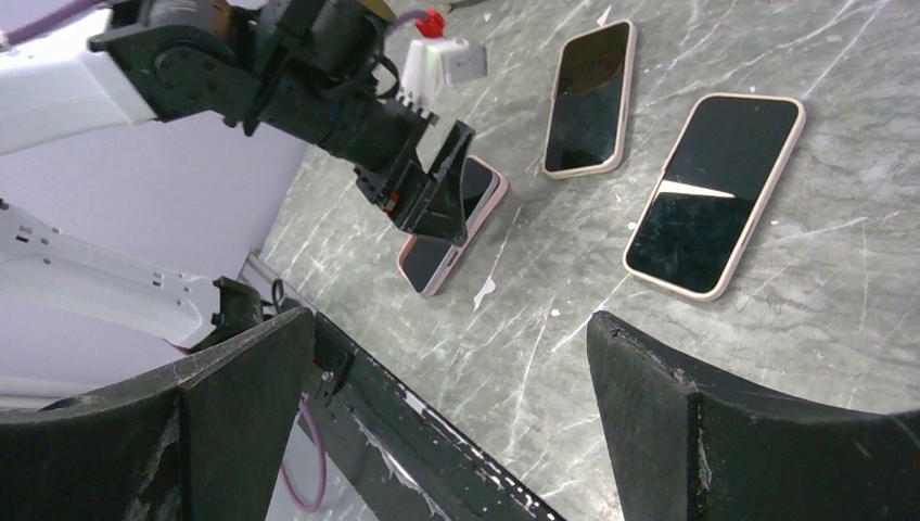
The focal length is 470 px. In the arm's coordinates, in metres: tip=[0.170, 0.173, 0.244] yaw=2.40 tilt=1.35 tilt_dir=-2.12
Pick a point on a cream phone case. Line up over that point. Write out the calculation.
Cream phone case: at (704, 297)
Going straight down, the gripper lands at: (692, 392)
Error right in the picture ~ 0.022 m
Error up in the picture ~ 0.059 m
Picture right, in the arm's axes = (cos(yaw), sin(yaw)) = (cos(2.40), sin(2.40)) = (-0.737, 0.675)
Picture up, in the arm's axes = (-sin(yaw), cos(yaw)) = (-0.675, -0.737)
Move = error right * picture right + error up * picture up = 0.022 * (-0.737, 0.675) + 0.059 * (-0.675, -0.737) = (-0.056, -0.029) m
New position = tip + move = (0.170, 0.173) + (-0.056, -0.029) = (0.114, 0.144) m
Distance to move = sqrt((-0.056)**2 + (-0.029)**2) = 0.063 m
Lined up before moving (within 0.02 m)? 0.063 >= 0.02, so no
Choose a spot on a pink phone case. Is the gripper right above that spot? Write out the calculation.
Pink phone case: at (499, 192)
Going straight down, the gripper lands at: (692, 392)
Error right in the picture ~ -0.146 m
Error up in the picture ~ 0.205 m
Picture right, in the arm's axes = (cos(yaw), sin(yaw)) = (cos(2.40), sin(2.40)) = (-0.737, 0.675)
Picture up, in the arm's axes = (-sin(yaw), cos(yaw)) = (-0.675, -0.737)
Move = error right * picture right + error up * picture up = -0.146 * (-0.737, 0.675) + 0.205 * (-0.675, -0.737) = (-0.031, -0.250) m
New position = tip + move = (0.170, 0.173) + (-0.031, -0.250) = (0.139, -0.077) m
Distance to move = sqrt((-0.031)**2 + (-0.250)**2) = 0.252 m
Lined up (within 0.02 m)? 0.252 >= 0.02, so no
